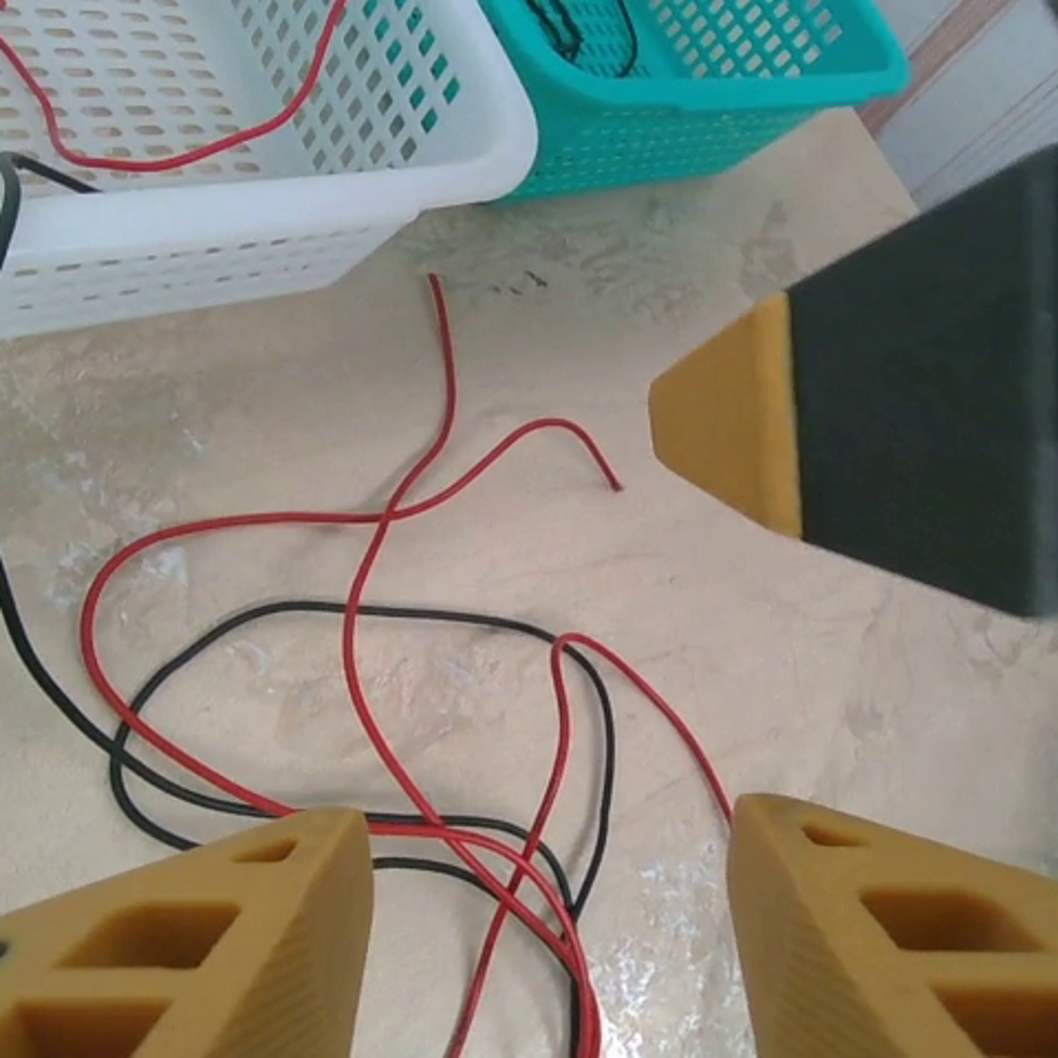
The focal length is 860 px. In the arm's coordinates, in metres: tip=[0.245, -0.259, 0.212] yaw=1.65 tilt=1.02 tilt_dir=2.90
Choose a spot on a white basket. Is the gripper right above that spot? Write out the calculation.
White basket: pixel (415, 122)
Going straight down, the gripper lands at: (224, 920)
Offset right in the image ~ 0.006 m
Offset up in the image ~ 0.256 m
Image right, in the arm's axes = (cos(yaw), sin(yaw)) = (cos(1.65), sin(1.65)) = (-0.079, 0.997)
Image up, in the arm's axes = (-sin(yaw), cos(yaw)) = (-0.997, -0.079)
Move = offset right * image right + offset up * image up = 0.006 * (-0.079, 0.997) + 0.256 * (-0.997, -0.079) = (-0.256, -0.014) m
New position = tip + move = (0.245, -0.259) + (-0.256, -0.014) = (-0.011, -0.273) m
Distance to move = sqrt((-0.256)**2 + (-0.014)**2) = 0.256 m
Lined up (within 0.02 m)? 0.256 >= 0.02, so no
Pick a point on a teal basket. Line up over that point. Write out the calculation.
Teal basket: pixel (600, 122)
Going straight down, the gripper lands at: (224, 920)
Offset right in the image ~ 0.078 m
Offset up in the image ~ 0.288 m
Image right, in the arm's axes = (cos(yaw), sin(yaw)) = (cos(1.65), sin(1.65)) = (-0.079, 0.997)
Image up, in the arm's axes = (-sin(yaw), cos(yaw)) = (-0.997, -0.079)
Move = offset right * image right + offset up * image up = 0.078 * (-0.079, 0.997) + 0.288 * (-0.997, -0.079) = (-0.293, 0.055) m
New position = tip + move = (0.245, -0.259) + (-0.293, 0.055) = (-0.048, -0.204) m
Distance to move = sqrt((-0.293)**2 + 0.055**2) = 0.298 m
Lined up to begin with (within 0.02 m)? 0.298 >= 0.02, so no
